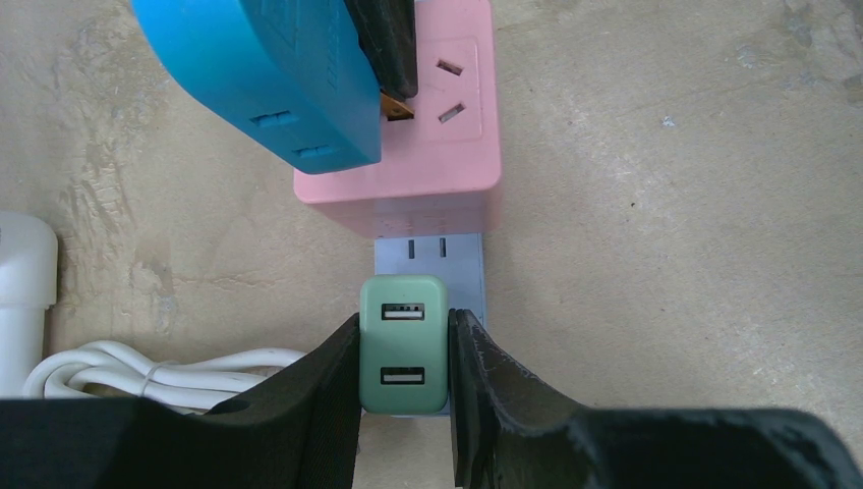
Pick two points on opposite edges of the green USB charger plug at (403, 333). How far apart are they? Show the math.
True size ~ 3.9 cm
Edge pixels: (403, 414), (404, 275)
Size in the image = sqrt((404 - 403)**2 + (414 - 275)**2) = 139 px
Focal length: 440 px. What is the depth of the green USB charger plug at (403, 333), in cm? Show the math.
Depth = focal length * true size / size in the image = 440 * 3.9 / 139 = 12.3 cm
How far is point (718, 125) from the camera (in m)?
0.189
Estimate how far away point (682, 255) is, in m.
0.183
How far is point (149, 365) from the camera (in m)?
0.194
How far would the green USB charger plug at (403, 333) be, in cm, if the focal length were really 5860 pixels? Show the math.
Depth = focal length * true size / size in the image = 5860 * 3.9 / 139 = 164.4 cm
